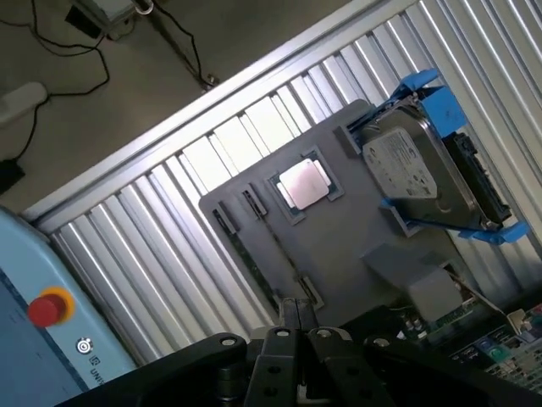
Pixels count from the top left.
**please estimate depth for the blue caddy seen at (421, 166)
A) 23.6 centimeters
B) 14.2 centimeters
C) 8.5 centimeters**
A

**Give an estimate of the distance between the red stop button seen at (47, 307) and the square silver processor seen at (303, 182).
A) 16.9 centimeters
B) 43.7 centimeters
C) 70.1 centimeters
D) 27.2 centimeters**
D

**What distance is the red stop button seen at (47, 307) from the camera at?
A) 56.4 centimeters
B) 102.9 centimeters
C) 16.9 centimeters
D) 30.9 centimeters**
D

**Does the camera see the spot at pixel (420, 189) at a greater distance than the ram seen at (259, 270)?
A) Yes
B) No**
B

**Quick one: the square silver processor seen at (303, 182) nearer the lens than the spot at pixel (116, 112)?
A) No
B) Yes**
B

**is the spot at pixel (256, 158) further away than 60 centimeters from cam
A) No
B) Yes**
A

